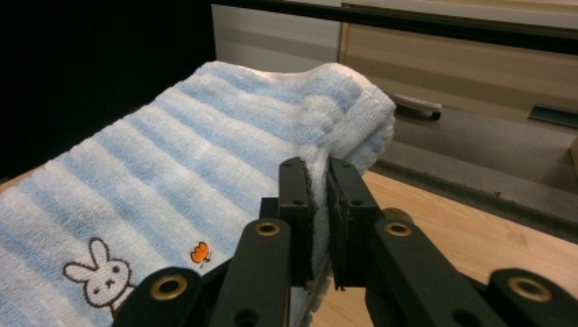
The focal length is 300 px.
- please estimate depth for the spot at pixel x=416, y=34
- 117.4 cm
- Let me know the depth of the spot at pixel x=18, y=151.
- 110.1 cm
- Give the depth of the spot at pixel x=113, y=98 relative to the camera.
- 123.3 cm
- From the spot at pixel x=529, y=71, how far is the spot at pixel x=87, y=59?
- 159.1 cm
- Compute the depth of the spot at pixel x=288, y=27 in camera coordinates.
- 139.2 cm
